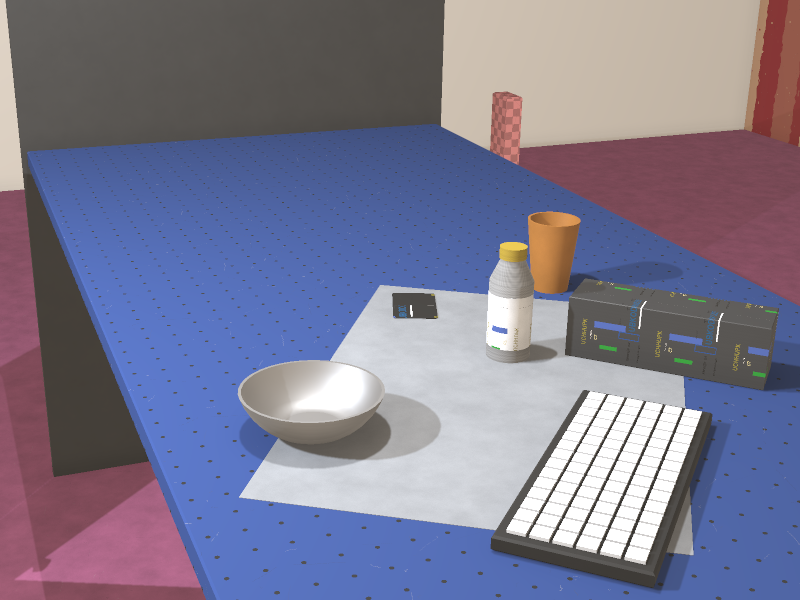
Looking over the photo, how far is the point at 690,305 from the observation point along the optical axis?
1.242 m

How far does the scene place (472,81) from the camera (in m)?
5.042

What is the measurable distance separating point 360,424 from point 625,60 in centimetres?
456.0

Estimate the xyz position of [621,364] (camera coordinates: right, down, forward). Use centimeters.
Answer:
(24.4, 7.1, 126.2)

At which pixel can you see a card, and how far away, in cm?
[414, 306], 141.7 cm

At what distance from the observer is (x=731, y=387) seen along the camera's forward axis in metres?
1.214

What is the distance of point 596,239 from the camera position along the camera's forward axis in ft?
5.551

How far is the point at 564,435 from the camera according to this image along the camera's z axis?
1066mm

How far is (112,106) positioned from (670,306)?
130.3 centimetres

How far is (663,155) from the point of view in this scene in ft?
16.948

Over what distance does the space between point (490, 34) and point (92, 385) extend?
3.148 metres

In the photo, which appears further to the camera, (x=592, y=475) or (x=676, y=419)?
(x=676, y=419)

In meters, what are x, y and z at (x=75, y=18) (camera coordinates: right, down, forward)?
(-0.591, -0.513, 2.088)

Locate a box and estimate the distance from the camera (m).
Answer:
(672,332), 1.226 m

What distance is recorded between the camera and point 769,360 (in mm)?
1226

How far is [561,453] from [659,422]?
0.122m

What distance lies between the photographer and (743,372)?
1.209m

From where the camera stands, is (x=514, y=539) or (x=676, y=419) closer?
(x=514, y=539)

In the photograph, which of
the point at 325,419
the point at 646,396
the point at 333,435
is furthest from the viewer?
the point at 646,396
